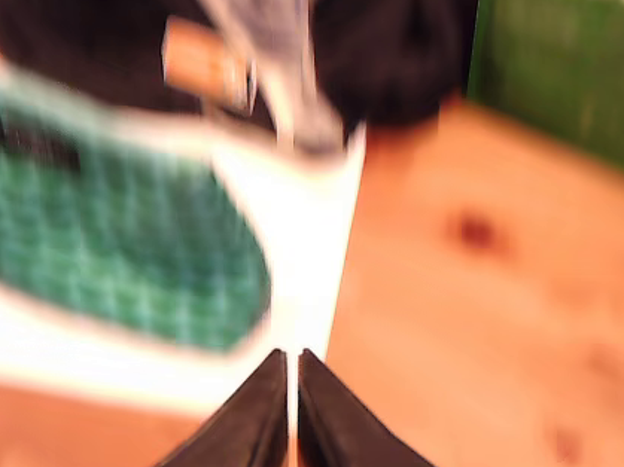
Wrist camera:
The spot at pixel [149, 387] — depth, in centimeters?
About 35 centimeters
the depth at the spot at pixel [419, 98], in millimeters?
About 497 millimeters
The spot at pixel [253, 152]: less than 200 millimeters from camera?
No
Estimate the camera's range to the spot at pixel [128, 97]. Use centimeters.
About 53 centimeters
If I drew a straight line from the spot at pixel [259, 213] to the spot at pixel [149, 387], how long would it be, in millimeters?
About 147 millimeters
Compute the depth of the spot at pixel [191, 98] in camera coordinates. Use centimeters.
About 52 centimeters
